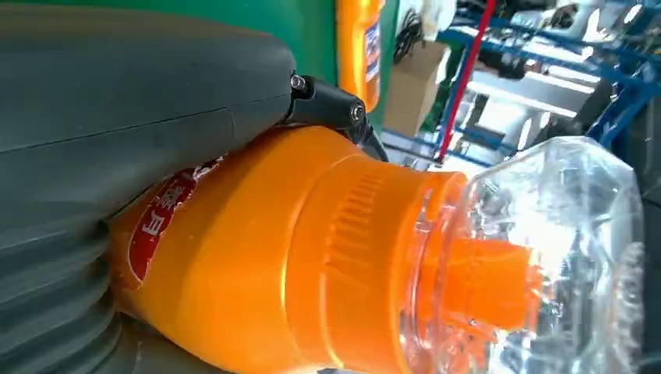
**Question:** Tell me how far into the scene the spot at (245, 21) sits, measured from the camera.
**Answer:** About 37.2cm.

